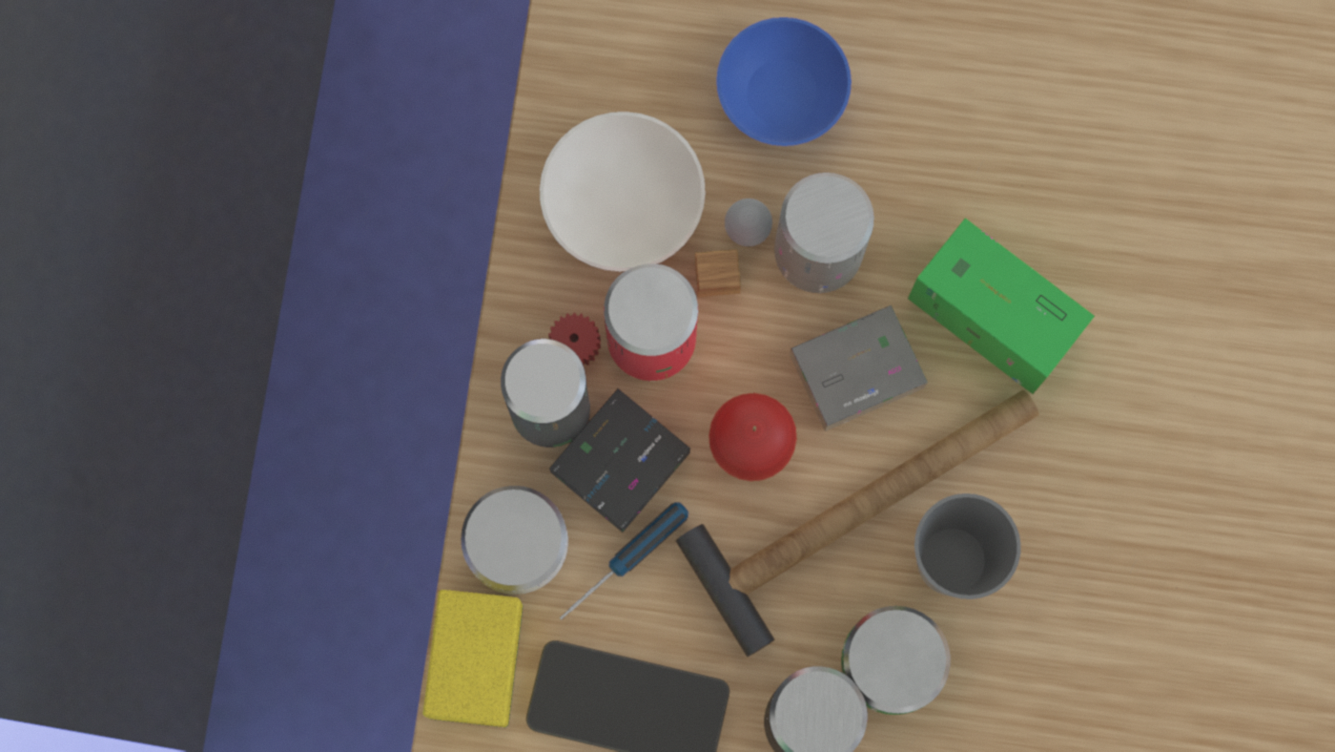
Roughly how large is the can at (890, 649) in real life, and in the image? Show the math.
Real span: about 8.4 cm
Edges: (865, 615), (928, 702)
Apparent span = sqrt((928 - 865)^2 + (702 - 615)^2) = 107 px
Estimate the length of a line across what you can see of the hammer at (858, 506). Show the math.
Real span: about 30.8 cm
Edges: (710, 598), (1032, 400)
Apparent span = sqrt((1032 - 710)^2 + (598 - 400)^2) = 378 px
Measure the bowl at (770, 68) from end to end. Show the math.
Real span: about 11.1 cm
Edges: (737, 35), (830, 128)
Apparent span = sqrt((830 - 737)^2 + (128 - 35)^2) = 132 px
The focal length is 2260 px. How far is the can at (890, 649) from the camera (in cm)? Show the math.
Distance from the camera = focal length * real span / apparent span = 2260 * 8.4 / 107 = 177.4 cm
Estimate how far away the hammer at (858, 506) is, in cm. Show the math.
Distance from the camera = focal length * real span / apparent span = 2260 * 30.8 / 378 = 184.1 cm
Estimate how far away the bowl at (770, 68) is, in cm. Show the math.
Distance from the camera = focal length * real span / apparent span = 2260 * 11.1 / 132 = 190.0 cm
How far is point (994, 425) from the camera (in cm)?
184.1
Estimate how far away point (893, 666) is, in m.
1.79
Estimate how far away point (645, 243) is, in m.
1.89
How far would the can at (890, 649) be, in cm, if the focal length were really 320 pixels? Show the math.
Distance from the camera = focal length * real span / apparent span = 320 * 8.4 / 107 = 25.1 cm
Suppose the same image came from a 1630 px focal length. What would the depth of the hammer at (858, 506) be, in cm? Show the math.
Distance from the camera = focal length * real span / apparent span = 1630 * 30.8 / 378 = 132.8 cm
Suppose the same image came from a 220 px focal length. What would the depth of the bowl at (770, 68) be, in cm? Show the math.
Distance from the camera = focal length * real span / apparent span = 220 * 11.1 / 132 = 18.5 cm
